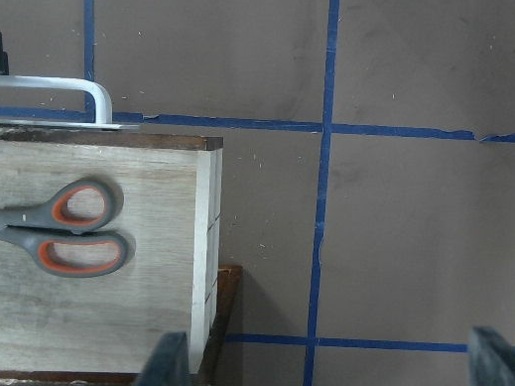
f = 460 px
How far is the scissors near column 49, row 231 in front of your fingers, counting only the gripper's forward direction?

0.196 metres.

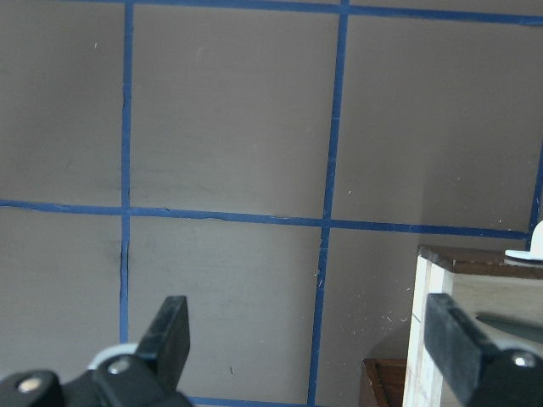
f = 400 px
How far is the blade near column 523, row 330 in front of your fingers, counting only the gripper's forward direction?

0.184 metres.

